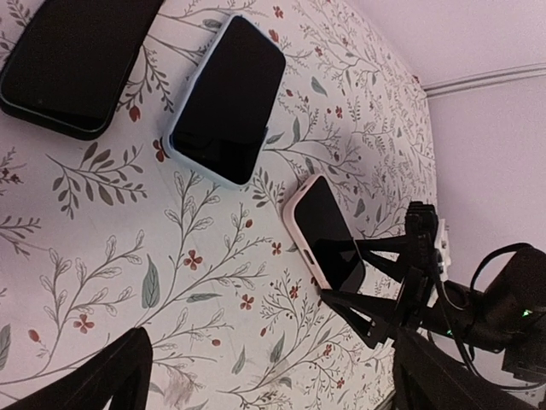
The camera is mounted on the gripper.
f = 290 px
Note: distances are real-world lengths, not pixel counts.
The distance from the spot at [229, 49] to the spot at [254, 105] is five centimetres.
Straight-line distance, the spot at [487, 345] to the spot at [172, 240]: thirty centimetres.
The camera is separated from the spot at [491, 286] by twenty centimetres.
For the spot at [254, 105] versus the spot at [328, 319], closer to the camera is the spot at [254, 105].
